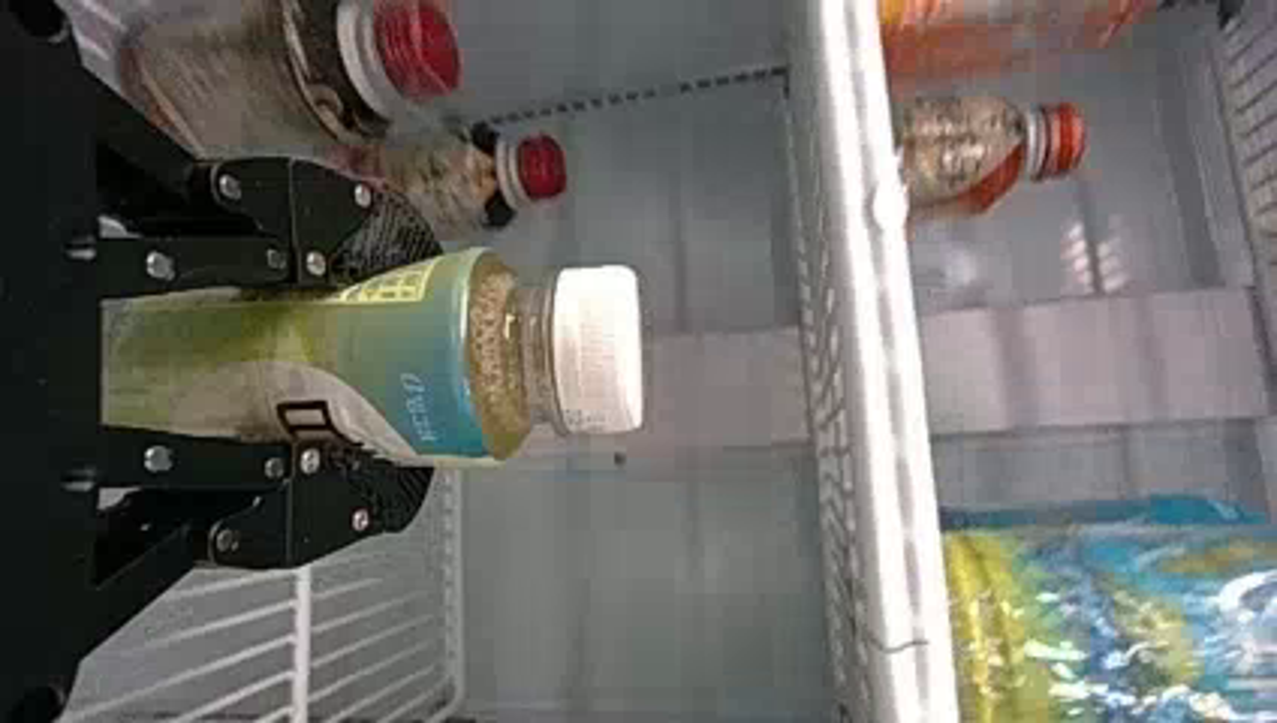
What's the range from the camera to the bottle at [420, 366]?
about 5.5 inches
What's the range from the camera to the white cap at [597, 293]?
about 5.7 inches
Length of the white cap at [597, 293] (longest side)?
about 1.5 inches
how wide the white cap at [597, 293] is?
about 0.7 inches
